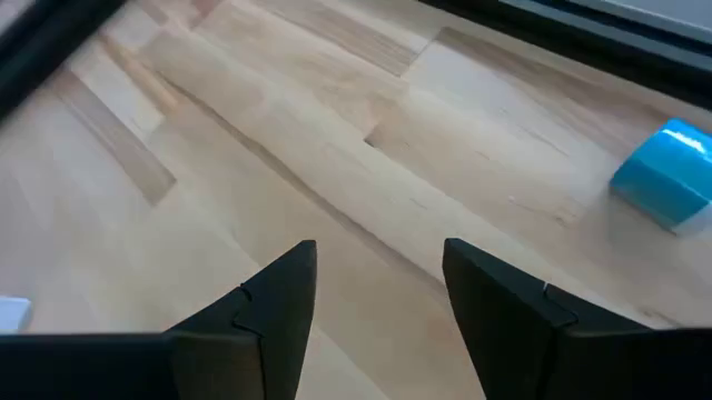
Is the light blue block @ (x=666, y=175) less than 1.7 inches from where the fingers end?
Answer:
no
